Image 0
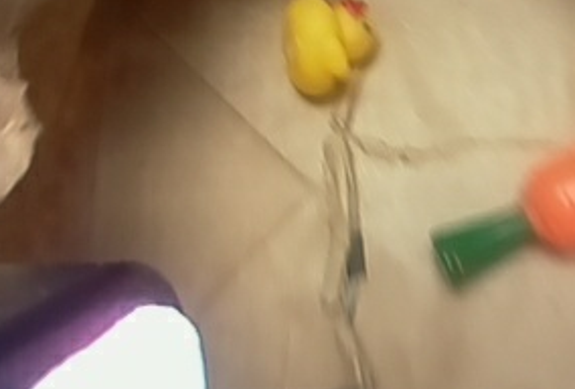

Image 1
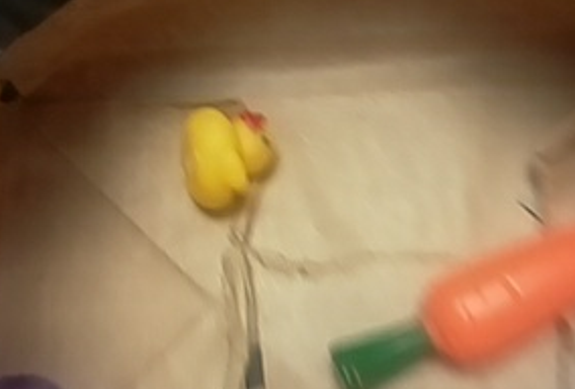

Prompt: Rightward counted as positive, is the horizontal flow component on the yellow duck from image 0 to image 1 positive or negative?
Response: negative

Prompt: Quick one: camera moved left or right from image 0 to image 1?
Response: right

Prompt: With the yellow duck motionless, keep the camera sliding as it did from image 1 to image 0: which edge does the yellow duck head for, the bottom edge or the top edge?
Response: the top edge

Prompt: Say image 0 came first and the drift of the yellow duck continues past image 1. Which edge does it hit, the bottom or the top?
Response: the bottom

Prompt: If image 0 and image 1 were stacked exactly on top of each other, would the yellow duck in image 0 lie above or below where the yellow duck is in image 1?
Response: above

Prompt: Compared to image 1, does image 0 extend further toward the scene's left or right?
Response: left

